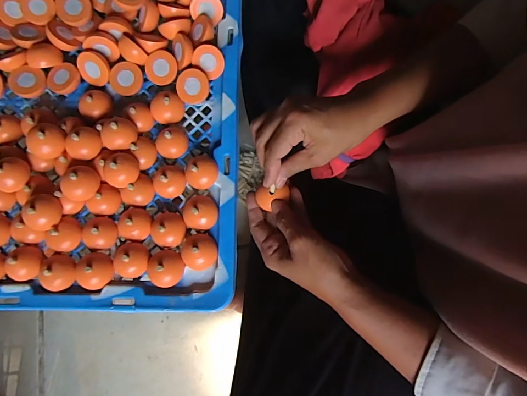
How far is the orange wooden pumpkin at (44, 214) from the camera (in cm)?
37.6
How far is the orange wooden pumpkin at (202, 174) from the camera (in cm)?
39.2
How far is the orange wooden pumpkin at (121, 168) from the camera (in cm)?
38.8
